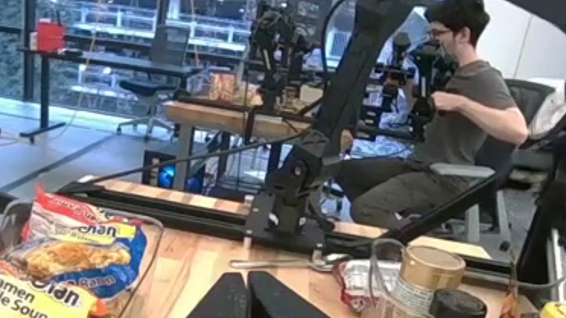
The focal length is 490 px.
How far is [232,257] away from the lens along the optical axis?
2.312ft

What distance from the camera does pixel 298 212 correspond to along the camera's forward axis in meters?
0.757

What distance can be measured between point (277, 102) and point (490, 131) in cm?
78.8

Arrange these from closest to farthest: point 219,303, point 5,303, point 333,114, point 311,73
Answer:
point 219,303 < point 5,303 < point 333,114 < point 311,73

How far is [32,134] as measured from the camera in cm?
411.3

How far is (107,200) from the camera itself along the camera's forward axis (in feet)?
2.639

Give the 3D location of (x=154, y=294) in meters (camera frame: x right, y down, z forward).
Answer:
(-0.153, 0.161, 0.561)

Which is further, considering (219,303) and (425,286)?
(425,286)

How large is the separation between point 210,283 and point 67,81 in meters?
4.363

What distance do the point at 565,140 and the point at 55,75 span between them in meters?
4.621

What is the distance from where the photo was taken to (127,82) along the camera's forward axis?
4293mm

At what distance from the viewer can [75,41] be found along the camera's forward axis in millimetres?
4139

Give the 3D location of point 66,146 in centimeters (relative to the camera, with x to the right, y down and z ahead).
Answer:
(-182.6, -11.2, 396.1)

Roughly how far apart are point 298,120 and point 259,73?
408mm

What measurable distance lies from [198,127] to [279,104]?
346 mm

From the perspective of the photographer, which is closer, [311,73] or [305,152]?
[305,152]

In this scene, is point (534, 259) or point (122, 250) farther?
point (534, 259)

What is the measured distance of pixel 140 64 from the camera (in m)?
3.825

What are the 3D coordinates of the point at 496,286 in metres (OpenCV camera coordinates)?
(0.317, 0.194, 0.780)

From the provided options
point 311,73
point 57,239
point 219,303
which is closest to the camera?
point 219,303

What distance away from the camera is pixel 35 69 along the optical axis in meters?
4.399

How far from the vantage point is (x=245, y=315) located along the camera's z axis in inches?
3.15

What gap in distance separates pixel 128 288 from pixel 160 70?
3.515 m
